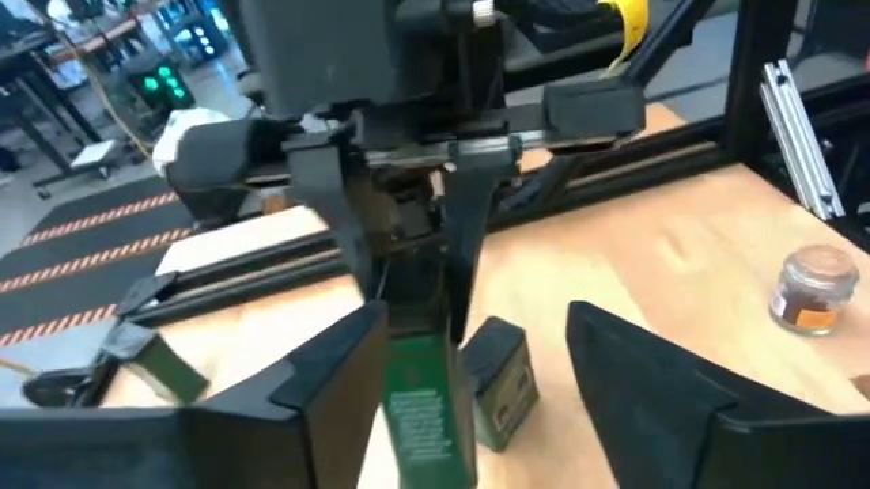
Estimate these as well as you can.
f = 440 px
is the brown-topped jar near (817, 284) on the gripper's right side
(Y/N)
Y.
By how much should the gripper move forward to bring its tips level with the brown-topped jar near (817, 284)?
16.9 cm forward.
